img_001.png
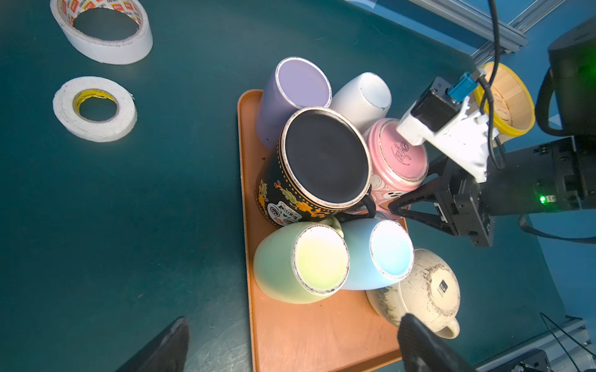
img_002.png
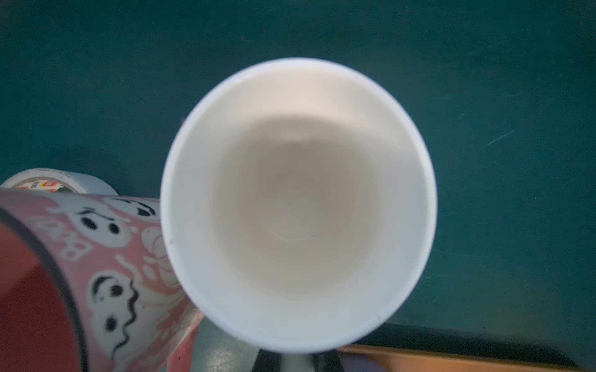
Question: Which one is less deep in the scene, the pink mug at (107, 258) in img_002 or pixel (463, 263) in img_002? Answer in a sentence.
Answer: When the pink mug at (107, 258) in img_002 and pixel (463, 263) in img_002 are compared by distance to the camera, the closer is the pink mug at (107, 258) in img_002.

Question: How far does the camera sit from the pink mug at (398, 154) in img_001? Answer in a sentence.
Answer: The camera is separated from the pink mug at (398, 154) in img_001 by 23.6 centimetres.

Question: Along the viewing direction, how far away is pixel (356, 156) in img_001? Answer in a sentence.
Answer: Along the camera's viewing axis, pixel (356, 156) in img_001 is 21.5 centimetres out.

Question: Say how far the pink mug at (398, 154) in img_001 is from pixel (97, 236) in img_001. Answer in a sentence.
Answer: The straight-line distance between the pink mug at (398, 154) in img_001 and pixel (97, 236) in img_001 is 33.2 centimetres.

